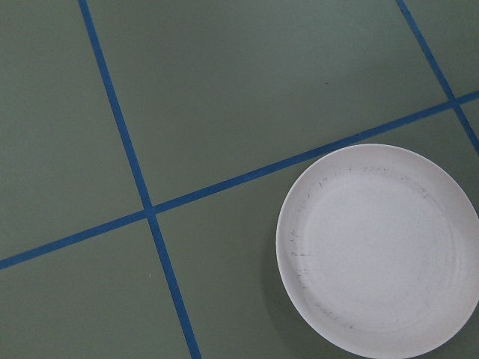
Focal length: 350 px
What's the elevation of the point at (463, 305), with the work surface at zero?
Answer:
1.7 centimeters
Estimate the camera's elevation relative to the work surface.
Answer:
40.5 centimeters
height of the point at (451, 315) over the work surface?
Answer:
1.6 centimeters
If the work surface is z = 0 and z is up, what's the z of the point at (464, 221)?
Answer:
1.8 centimeters
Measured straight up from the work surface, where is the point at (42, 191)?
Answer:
0.0 centimeters
